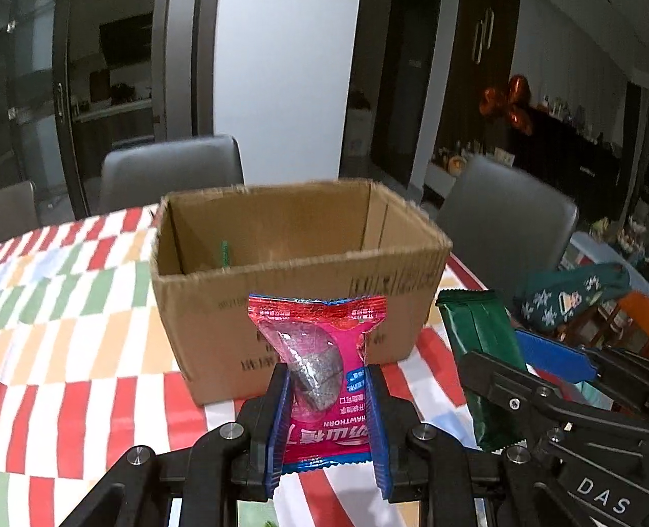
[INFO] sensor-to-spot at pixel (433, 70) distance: 222 cm
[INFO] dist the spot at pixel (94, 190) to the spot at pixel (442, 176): 321 cm
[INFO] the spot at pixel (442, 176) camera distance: 228 cm
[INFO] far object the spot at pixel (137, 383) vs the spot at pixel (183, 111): The spot at pixel (183, 111)
